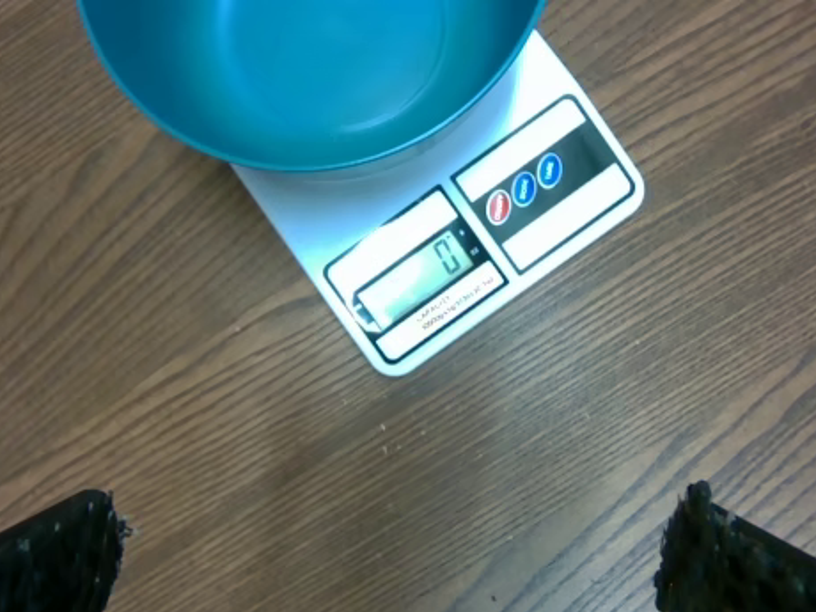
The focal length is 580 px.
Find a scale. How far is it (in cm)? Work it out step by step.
Pixel: (428, 231)
Edges: (311, 277), (580, 89)
Size in pixels = √((580 - 311)² + (277 - 89)²) = 328 px
True size ≈ 15.1 cm
Distance from the camera = focal length × true size / size in pixels = 580 × 15.1 / 328 = 26.7 cm
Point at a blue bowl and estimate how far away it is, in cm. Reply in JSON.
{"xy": [298, 86], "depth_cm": 26.3}
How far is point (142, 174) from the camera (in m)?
0.297
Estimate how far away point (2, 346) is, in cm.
29.7
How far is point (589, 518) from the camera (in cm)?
27.3
